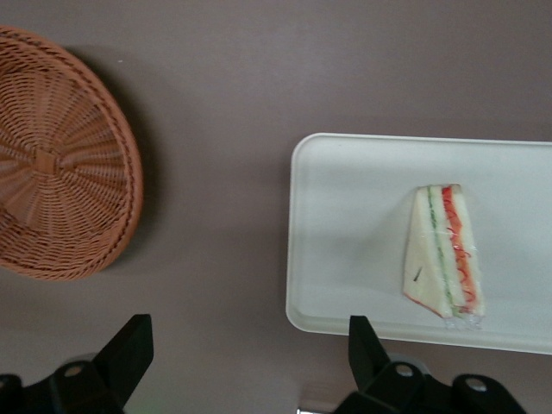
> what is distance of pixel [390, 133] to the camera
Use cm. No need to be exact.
38 cm
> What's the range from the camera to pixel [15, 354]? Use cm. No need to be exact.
55 cm
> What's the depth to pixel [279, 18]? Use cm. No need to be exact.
35 cm
